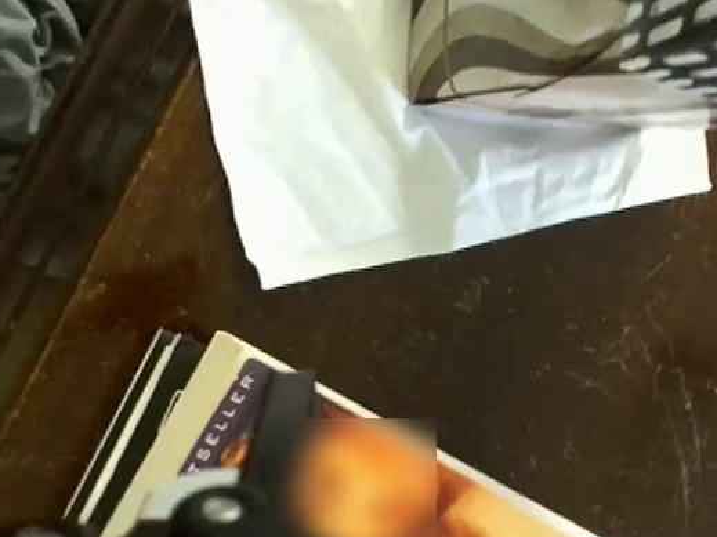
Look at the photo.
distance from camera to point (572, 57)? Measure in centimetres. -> 28.4 centimetres
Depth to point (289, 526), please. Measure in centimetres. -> 11.5 centimetres
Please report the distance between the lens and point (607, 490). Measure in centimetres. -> 42.7 centimetres
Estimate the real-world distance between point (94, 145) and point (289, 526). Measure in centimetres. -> 89.8 centimetres
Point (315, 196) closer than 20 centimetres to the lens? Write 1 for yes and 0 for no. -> 0
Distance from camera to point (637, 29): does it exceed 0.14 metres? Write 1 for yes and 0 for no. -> 1
